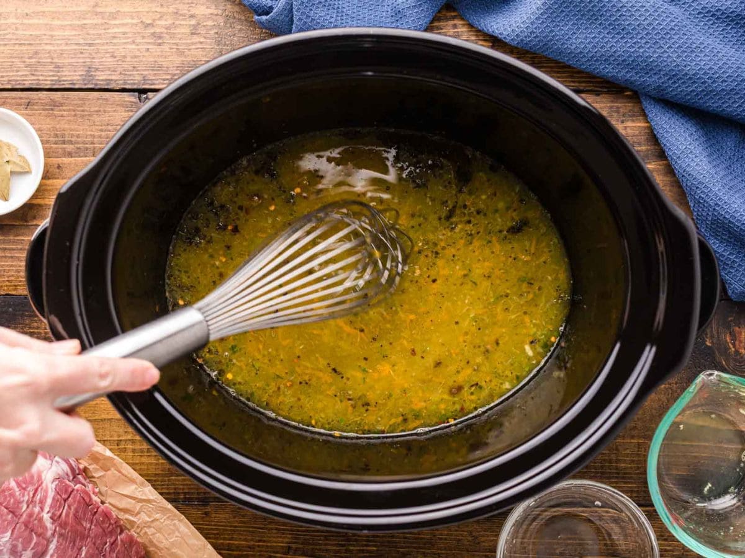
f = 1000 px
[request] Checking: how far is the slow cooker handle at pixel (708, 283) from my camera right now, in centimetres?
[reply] 52.7
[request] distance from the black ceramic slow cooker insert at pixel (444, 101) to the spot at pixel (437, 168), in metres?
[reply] 0.057
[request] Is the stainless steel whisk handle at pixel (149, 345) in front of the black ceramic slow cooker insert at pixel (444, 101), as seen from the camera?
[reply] Yep
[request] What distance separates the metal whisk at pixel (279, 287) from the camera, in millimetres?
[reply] 596
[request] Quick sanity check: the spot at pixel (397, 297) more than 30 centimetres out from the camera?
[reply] Yep
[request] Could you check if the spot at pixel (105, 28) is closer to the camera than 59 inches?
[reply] Yep
